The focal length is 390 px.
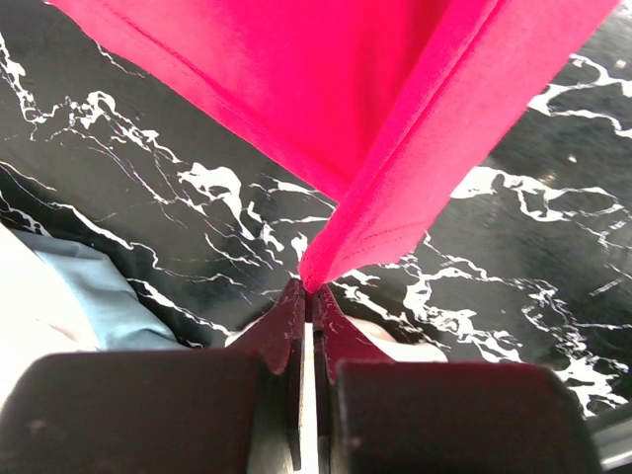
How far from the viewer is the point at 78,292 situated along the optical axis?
0.27 meters

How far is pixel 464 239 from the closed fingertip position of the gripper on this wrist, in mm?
101

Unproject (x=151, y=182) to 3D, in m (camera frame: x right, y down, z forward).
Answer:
(-0.103, -0.036, 0.239)

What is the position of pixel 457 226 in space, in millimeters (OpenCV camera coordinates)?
(74, -7, 203)

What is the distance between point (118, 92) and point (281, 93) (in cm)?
9.6

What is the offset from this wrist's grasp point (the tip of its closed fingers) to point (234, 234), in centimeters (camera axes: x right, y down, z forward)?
(-5.1, -2.3, 9.7)

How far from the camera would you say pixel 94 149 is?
0.775ft

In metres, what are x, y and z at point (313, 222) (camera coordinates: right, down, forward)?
(-0.002, -0.010, 0.225)

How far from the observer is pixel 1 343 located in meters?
0.25

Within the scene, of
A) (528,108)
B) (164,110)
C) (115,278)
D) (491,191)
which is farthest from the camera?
(115,278)

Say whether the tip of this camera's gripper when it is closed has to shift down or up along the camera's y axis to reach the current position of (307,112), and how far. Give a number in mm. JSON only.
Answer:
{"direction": "up", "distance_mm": 82}

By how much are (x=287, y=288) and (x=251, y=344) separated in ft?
0.16

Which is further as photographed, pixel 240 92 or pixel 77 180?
pixel 77 180

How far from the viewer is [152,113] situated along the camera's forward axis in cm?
21.1

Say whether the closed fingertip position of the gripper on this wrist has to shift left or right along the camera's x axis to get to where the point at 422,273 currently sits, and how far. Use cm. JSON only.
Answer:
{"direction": "right", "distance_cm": 6.3}

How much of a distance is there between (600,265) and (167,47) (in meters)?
0.24

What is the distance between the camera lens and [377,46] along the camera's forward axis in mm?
161

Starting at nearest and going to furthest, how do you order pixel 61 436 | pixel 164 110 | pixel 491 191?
pixel 61 436 < pixel 491 191 < pixel 164 110

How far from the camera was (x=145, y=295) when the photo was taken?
305 millimetres

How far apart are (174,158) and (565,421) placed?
0.751 feet

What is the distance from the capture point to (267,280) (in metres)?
0.26

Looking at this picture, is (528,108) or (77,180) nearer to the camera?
(528,108)

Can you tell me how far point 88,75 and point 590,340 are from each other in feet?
1.05

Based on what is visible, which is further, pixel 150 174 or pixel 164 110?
pixel 150 174

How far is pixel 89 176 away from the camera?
0.25 m

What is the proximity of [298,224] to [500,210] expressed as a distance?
0.11m

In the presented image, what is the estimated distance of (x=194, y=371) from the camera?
1.56 inches
